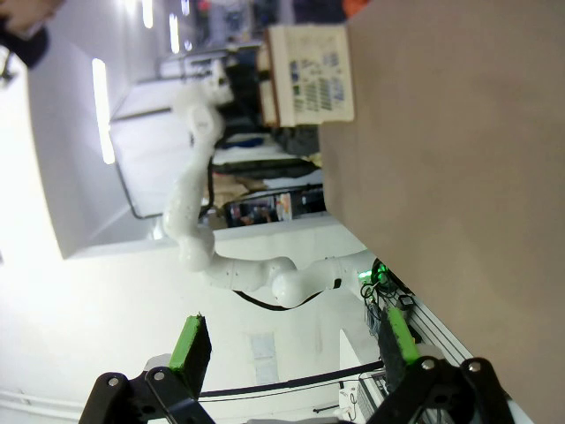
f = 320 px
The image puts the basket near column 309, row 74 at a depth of 0.72 metres.
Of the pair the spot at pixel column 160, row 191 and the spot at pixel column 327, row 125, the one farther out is the spot at pixel column 160, row 191.
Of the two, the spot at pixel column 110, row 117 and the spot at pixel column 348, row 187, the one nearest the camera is the spot at pixel column 348, row 187.
